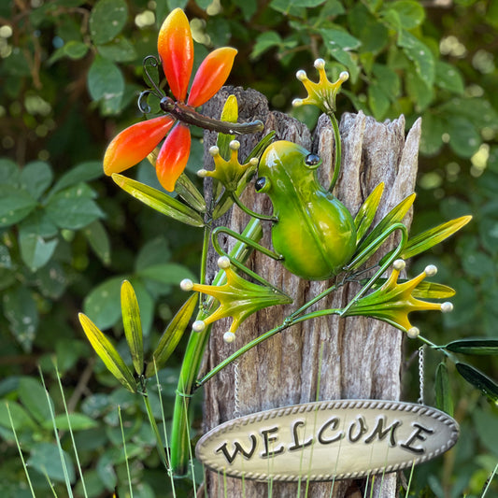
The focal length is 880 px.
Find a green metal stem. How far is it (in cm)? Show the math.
Position in the image: (196, 362)
Endpoints: (172, 470), (252, 220)
Apparent size = √((252 - 172)² + (470 - 220)²) = 262 px
Physical size ≈ 22.7 cm
Distance from the camera = focal length · physical size / apparent size = 880 · 22.7 / 262 = 76.2 cm
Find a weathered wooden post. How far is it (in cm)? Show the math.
Position in the image: (313, 340)
Endpoints: (279, 497), (344, 116)
Apparent size = √((344 - 279)² + (497 - 116)²) = 387 px
Physical size ≈ 34.0 cm
Distance from the camera = focal length · physical size / apparent size = 880 · 34.0 / 387 = 77.3 cm
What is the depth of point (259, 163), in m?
0.73
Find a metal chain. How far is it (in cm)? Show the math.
Position in the image: (421, 372)
Endpoints: (420, 404), (421, 346)
Apparent size = √((421 - 420)² + (404 - 346)²) = 58 px
Physical size ≈ 5.0 cm
Distance from the camera = focal length · physical size / apparent size = 880 · 5.0 / 58 = 75.9 cm
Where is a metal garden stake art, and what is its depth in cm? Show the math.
Position in the image: (248, 292)
Endpoints: (165, 20), (352, 476)
Apparent size = √((352 - 165)² + (476 - 20)²) = 493 px
Physical size ≈ 41.5 cm
Distance from the camera = focal length · physical size / apparent size = 880 · 41.5 / 493 = 74.1 cm
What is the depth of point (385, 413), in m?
0.75
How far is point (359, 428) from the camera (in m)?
0.75
